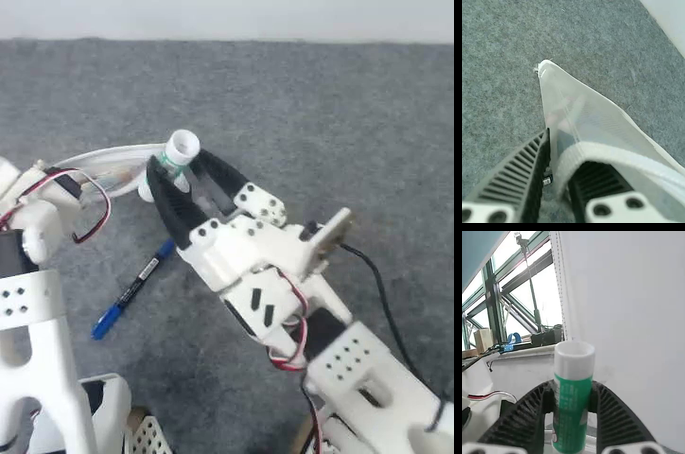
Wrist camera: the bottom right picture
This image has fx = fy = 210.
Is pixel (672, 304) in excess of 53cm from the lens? no
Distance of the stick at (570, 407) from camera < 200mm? yes
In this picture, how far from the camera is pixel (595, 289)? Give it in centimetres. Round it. 56
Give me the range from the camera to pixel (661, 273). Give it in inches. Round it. 16
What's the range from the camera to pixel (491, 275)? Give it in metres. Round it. 1.60
